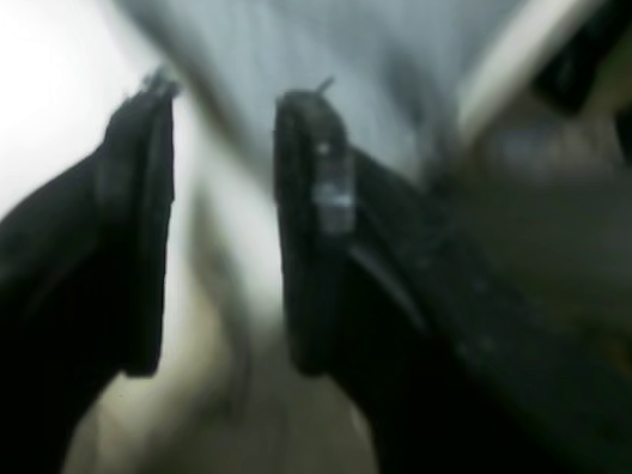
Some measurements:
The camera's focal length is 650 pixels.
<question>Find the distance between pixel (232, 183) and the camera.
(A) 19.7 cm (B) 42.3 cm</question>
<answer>A</answer>
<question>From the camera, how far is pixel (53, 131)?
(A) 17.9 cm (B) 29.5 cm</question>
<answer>A</answer>
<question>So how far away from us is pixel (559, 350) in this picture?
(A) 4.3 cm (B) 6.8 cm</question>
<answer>B</answer>
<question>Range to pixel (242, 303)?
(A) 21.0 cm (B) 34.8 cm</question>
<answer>A</answer>
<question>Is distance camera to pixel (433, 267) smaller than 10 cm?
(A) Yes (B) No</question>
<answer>A</answer>
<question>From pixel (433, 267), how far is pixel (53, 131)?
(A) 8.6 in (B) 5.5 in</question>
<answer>B</answer>
